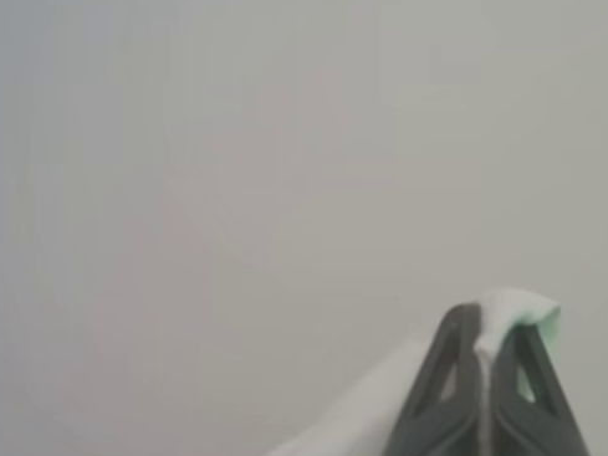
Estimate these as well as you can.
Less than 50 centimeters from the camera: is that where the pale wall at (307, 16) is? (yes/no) Yes.
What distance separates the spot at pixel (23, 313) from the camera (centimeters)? Close to 39.8 centimeters.
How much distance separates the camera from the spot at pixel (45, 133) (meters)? That's 0.401 meters.
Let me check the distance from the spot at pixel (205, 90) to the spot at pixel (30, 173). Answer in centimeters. It's about 10.9 centimeters.
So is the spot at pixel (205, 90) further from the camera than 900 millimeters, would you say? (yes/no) No.
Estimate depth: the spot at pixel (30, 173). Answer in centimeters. Depth: 40.1 centimeters.
